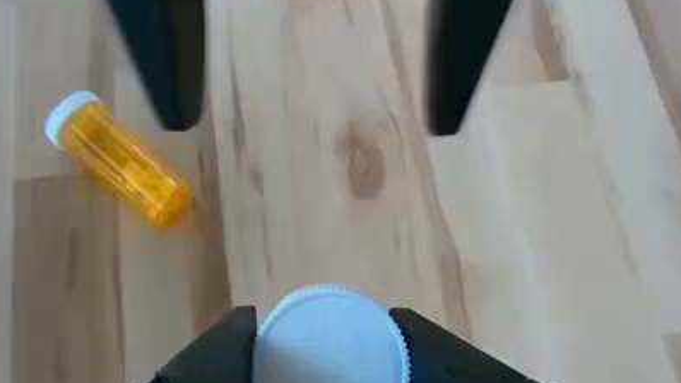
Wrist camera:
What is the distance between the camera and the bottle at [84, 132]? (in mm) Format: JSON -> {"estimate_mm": 222}
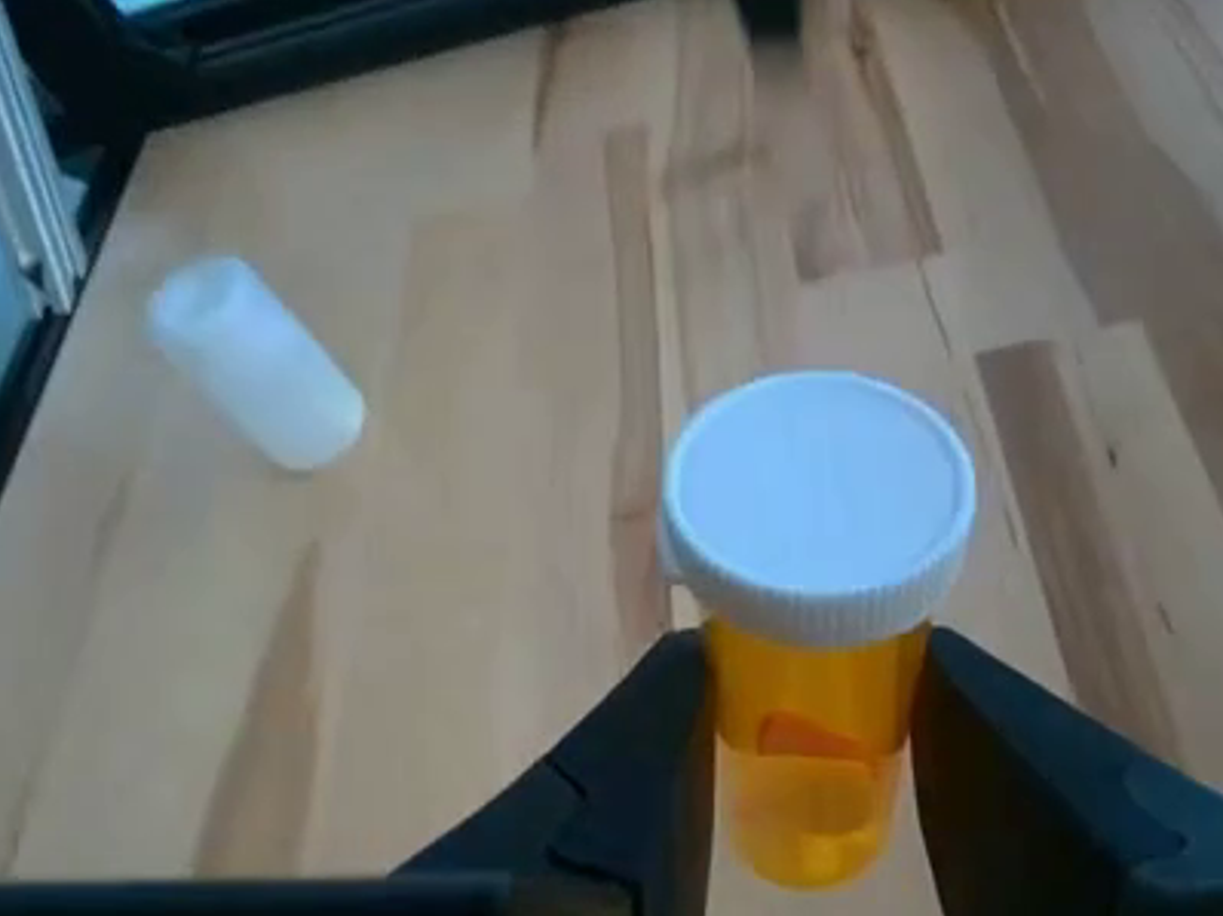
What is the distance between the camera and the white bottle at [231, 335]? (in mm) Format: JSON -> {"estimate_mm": 258}
